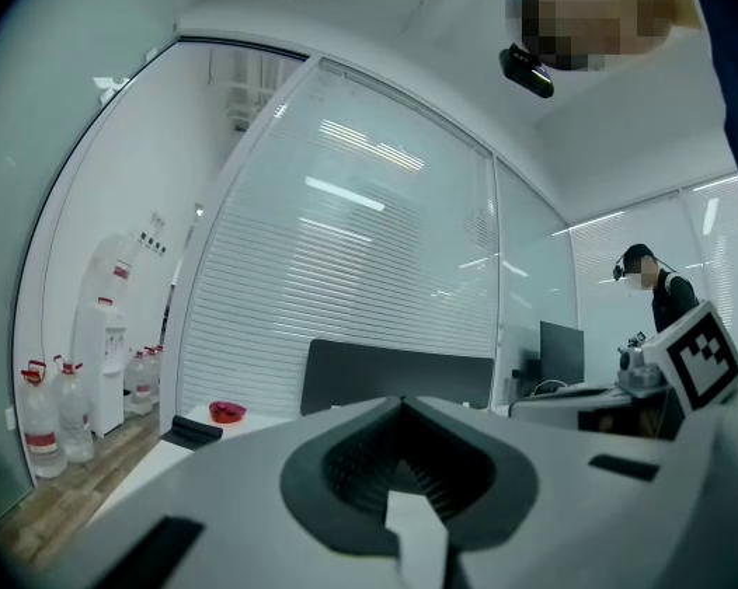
what is distance of the surface at (x=338, y=222) to the camera
Report lengths in mm. No need to be exact. 743 millimetres
Say the depth of the surface at (x=371, y=243). Report lengths in mm. No need to be exact. 773 millimetres
Measure how far the surface at (x=547, y=243) and the surface at (x=331, y=265) are from each other. Report lengths in mm. No need to be exact. 1651 millimetres
Tell me the distance from the viewpoint to the surface at (x=515, y=365). Report lengths in mm. No need to be exact. 953 millimetres
Which of the two, the surface at (x=453, y=241) or the surface at (x=331, y=265), is further from the camera? The surface at (x=453, y=241)
Which object, the surface at (x=314, y=208) or the surface at (x=547, y=243), has more distance to the camera? The surface at (x=547, y=243)
